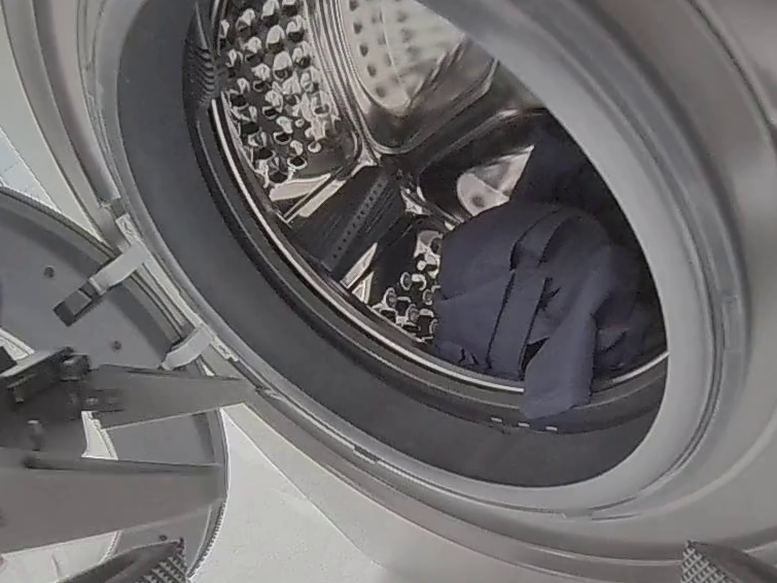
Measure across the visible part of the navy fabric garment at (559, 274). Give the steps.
True size ≈ 13.1 cm
Edges: (489, 374), (597, 220)
Size in the image = √((597 − 489)² + (374 − 220)²) = 188 px
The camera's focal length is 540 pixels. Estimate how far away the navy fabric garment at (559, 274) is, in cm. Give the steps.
Distance = focal length × true size / size in the image = 540 × 13.1 / 188 = 37.6 cm
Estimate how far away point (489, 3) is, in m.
0.111
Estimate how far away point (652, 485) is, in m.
0.204
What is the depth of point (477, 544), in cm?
36.4
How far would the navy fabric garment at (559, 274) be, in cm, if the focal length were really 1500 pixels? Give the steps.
Distance = focal length × true size / size in the image = 1500 × 13.1 / 188 = 104.5 cm
